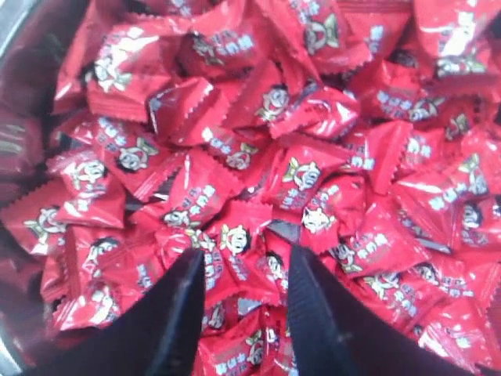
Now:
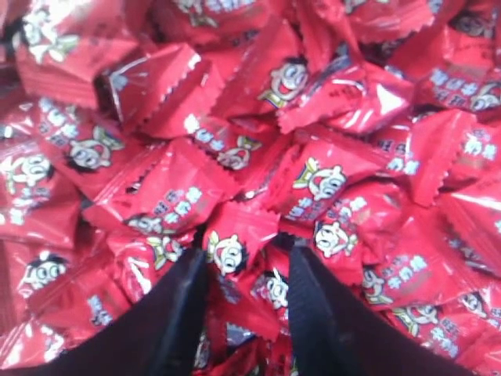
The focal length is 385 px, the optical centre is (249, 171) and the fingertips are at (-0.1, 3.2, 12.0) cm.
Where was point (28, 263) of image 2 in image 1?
[91, 244]
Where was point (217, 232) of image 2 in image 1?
[227, 224]
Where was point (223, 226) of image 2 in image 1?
[231, 219]
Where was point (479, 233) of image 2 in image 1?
[419, 209]
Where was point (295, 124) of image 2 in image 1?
[281, 132]
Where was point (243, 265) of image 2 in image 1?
[248, 246]
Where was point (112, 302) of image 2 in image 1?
[153, 272]
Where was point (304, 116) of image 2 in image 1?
[287, 126]
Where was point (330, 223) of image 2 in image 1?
[315, 209]
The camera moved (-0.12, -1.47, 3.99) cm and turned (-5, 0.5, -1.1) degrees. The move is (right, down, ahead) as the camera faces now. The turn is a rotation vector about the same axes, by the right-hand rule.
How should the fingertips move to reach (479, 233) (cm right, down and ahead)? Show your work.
Same point in image 1: (419, 209)
Lens distortion: small
Corrected for the turn = (419, 209) rotated by (5, -0.5, 1.1) degrees = (414, 178)
Parallax in x = 414 - 479 = -65 px
Pixels from centre = 414 - 249 = 165 px
Depth = (focal length * move right - pixels from centre * move ahead) / parallax = (385 * (-0.12) - 165 * 3.99) / (-65) = (-46.2 - 658.35) / (-65) = -704.55 / (-65) = 10.8 cm
Right of the camera = (x - centre x) * depth / focal length = (479 - 249) * 10.8 / 385 = 6.5 cm
Down from the camera = (y - centre y) * depth / focal length = (233 - 171) * 10.8 / 385 = 1.7 cm
Offset = (right, down, depth) - fingertips = (6.5, 1.7, 10.8) - (-0.1, 3.2, 12.0) = (6.6, -1.5, -1.2) cm
Between the fingers? no
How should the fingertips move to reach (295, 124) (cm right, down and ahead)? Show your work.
Same point in image 1: (281, 132)
Lens distortion: small
Corrected for the turn = (281, 132) rotated by (5, -0.5, 1.1) degrees = (279, 98)
Parallax in y = 98 - 124 = -26 px
Pixels from centre = 98 - 171 = -73 px
Depth = (focal length * move down - pixels from centre * move ahead) / parallax = (385 * (-1.47) - (-73) * 3.99) / (-26) = (-565.95 - (-291.27)) / (-26) = -274.68 / (-26) = 10.6 cm
Right of the camera = (x - centre x) * depth / focal length = (295 - 249) * 10.6 / 385 = 1.3 cm
Down from the camera = (y - centre y) * depth / focal length = (124 - 171) * 10.6 / 385 = -1.3 cm
Offset = (right, down, depth) - fingertips = (1.3, -1.3, 10.6) - (-0.1, 3.2, 12.0) = (1.4, -4.5, -1.4) cm
Between the fingers? no
